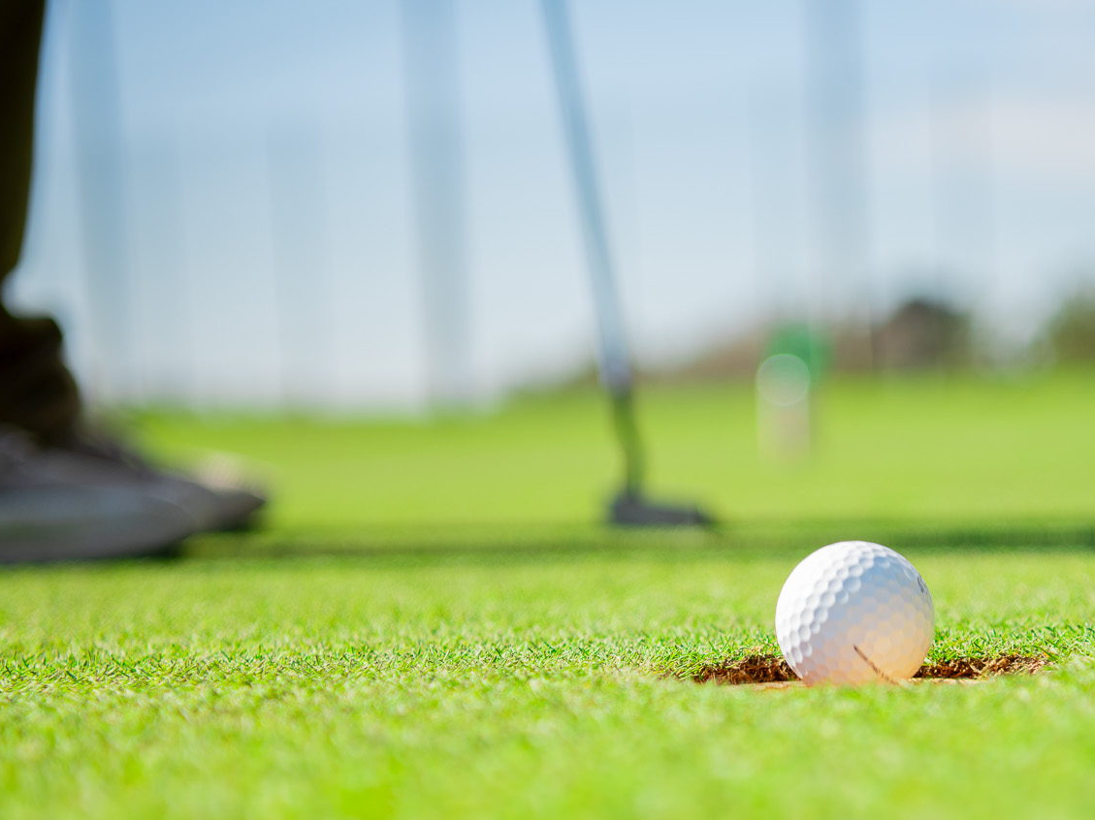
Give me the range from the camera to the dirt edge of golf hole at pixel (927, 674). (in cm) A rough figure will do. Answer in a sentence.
The camera sees the dirt edge of golf hole at pixel (927, 674) at a depth of 54 cm.
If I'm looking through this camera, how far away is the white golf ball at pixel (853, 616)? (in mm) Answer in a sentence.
Seen from the camera, the white golf ball at pixel (853, 616) lies at a depth of 512 mm.
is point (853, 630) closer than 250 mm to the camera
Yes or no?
no
